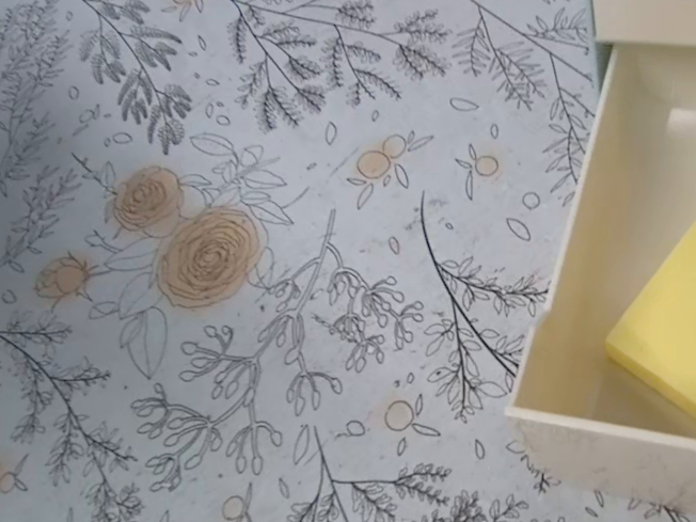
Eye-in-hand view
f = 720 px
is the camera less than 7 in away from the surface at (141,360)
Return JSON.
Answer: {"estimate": false}
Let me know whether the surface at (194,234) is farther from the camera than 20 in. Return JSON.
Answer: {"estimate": false}
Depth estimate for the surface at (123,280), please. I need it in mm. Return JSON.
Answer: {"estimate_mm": 290}
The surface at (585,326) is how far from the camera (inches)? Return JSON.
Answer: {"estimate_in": 7.2}
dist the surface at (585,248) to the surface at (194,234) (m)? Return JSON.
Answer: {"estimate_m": 0.155}
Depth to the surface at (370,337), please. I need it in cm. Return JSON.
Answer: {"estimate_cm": 23.8}
